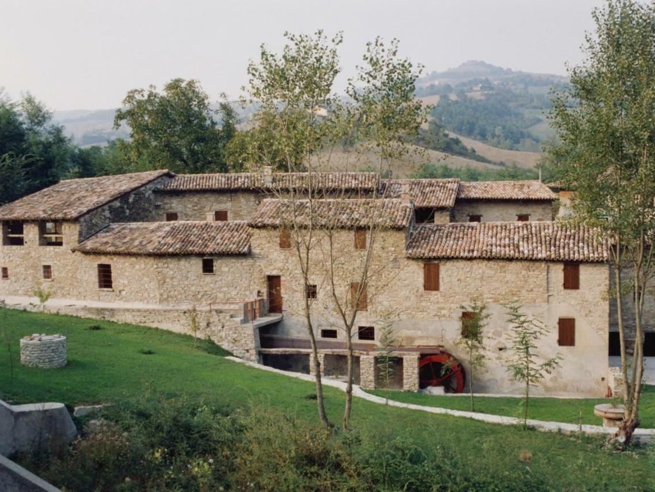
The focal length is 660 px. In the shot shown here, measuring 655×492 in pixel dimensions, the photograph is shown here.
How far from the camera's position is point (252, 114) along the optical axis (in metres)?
15.9

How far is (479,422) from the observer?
58.6 ft

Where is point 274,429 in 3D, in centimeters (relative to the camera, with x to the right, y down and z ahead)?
(-100, 341, 1231)

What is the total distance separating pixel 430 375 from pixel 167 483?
14.4 meters

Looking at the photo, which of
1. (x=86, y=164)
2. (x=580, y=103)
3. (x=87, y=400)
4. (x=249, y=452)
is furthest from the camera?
(x=86, y=164)

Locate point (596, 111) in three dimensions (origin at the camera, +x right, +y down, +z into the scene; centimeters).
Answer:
(698, -350, 1698)

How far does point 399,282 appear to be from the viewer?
2520 cm

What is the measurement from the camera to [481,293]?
959 inches

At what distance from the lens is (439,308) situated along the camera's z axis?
24.8m

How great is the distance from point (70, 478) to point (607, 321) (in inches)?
745

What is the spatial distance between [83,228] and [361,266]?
14.0 m

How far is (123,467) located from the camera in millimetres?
11957

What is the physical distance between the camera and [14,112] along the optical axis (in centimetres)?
4278

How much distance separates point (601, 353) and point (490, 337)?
12.8ft

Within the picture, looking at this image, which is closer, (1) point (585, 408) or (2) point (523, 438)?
(2) point (523, 438)

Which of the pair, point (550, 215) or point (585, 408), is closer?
point (585, 408)

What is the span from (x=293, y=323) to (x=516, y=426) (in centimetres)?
1135

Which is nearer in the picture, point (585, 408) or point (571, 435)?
point (571, 435)

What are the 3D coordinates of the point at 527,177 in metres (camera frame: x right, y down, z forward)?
(20.34, -6.91, 66.43)

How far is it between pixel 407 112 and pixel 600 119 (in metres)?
5.27

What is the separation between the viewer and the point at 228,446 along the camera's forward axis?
42.6ft

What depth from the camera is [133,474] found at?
39.1 ft

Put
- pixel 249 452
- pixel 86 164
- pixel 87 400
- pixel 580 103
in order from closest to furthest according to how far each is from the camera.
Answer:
pixel 249 452 → pixel 87 400 → pixel 580 103 → pixel 86 164
